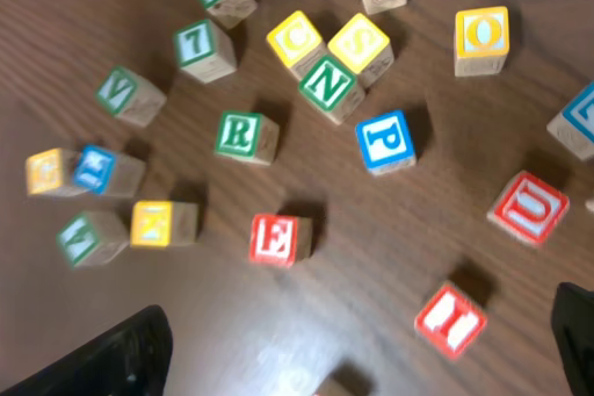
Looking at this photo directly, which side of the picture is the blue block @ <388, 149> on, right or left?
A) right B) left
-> A
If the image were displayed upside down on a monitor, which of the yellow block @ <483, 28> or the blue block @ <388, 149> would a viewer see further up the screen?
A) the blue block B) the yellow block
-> A
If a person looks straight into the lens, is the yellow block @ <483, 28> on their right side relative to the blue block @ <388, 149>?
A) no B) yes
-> A
